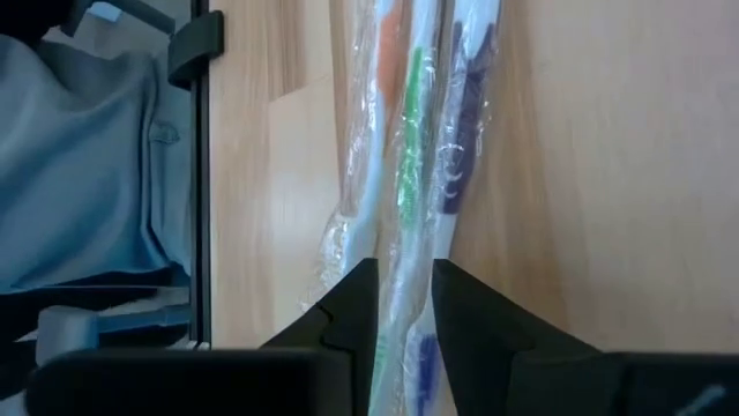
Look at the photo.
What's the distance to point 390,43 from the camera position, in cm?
about 14.1cm
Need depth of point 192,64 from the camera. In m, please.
about 0.225m
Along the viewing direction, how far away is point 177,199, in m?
about 0.606m
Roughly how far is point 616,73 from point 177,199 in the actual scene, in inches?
about 24.9in
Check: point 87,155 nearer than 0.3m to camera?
no
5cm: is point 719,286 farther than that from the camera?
yes
